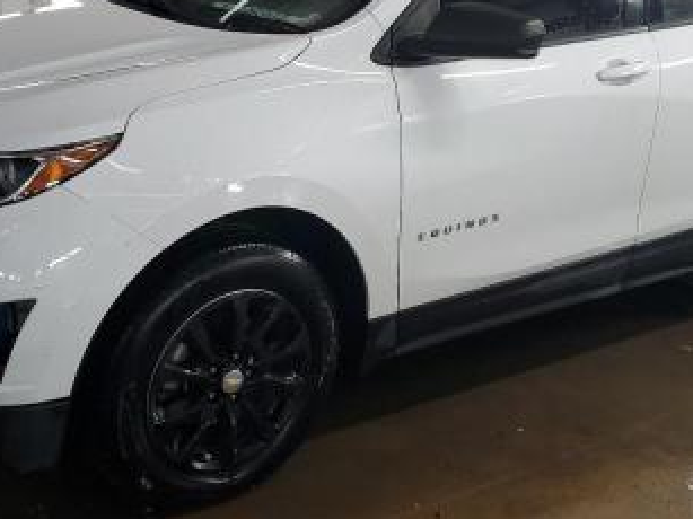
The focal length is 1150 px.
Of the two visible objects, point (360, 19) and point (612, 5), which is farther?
point (612, 5)

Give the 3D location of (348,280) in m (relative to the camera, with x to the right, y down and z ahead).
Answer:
(0.00, 0.05, 2.84)

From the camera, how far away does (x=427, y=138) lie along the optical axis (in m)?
2.78

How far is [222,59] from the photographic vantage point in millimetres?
2516

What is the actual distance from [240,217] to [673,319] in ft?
7.30

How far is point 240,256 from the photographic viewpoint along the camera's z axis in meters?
2.55

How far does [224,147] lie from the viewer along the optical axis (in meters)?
2.44

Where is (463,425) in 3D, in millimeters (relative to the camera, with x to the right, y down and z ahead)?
(333, 469, 3332)

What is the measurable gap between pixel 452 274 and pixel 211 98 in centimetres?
88

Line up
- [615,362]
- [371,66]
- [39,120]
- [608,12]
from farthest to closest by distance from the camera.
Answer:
[615,362], [608,12], [371,66], [39,120]

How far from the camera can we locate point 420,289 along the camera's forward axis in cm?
295

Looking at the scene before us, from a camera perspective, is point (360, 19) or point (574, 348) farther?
point (574, 348)

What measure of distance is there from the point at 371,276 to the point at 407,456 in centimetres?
59

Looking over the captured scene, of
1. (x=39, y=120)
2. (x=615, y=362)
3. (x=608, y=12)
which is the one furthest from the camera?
(x=615, y=362)

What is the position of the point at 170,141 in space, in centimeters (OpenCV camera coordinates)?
(-37, -25, 238)

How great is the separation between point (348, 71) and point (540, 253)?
879 mm

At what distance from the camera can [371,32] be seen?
2.69 metres

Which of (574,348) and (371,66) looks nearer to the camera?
(371,66)

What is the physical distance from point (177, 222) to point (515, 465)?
1266 mm

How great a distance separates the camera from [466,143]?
2862 mm

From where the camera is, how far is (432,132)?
2783 mm

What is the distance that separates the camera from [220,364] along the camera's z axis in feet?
8.67

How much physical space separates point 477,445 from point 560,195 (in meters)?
0.73
